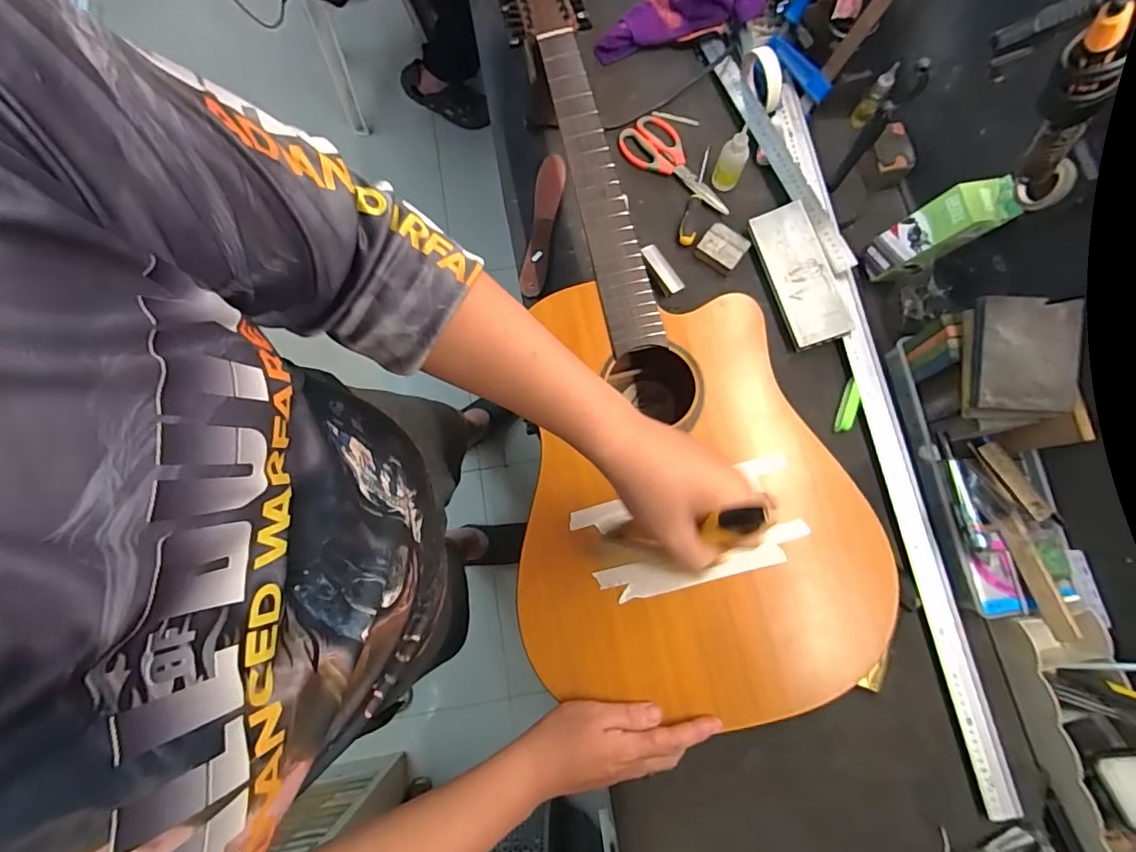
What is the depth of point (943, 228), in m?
0.624
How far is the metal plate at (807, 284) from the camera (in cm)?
70.7
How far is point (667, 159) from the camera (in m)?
0.765
